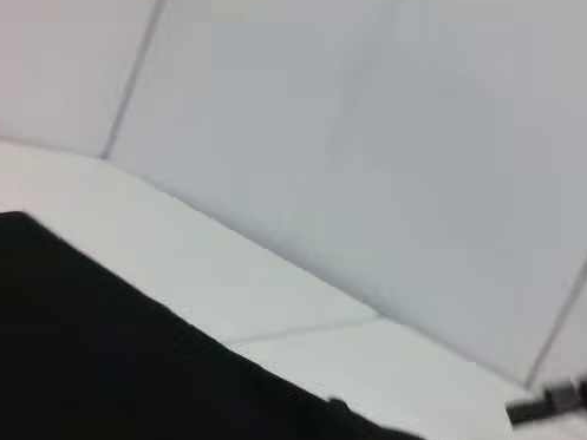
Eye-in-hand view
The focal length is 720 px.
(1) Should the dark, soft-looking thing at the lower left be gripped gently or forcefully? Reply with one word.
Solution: Gently
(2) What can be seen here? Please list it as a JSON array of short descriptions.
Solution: ["large black shape, possibly fabric", "white surface", "pale grey panels with seams", "blurry dark object at the right edge"]
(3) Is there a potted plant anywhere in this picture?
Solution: No, there isn't.
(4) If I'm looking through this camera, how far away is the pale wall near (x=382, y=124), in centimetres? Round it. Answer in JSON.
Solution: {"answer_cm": 92}
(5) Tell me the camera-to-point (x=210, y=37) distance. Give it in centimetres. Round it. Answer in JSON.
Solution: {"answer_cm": 104}
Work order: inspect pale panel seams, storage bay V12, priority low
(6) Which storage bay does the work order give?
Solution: Bay V12
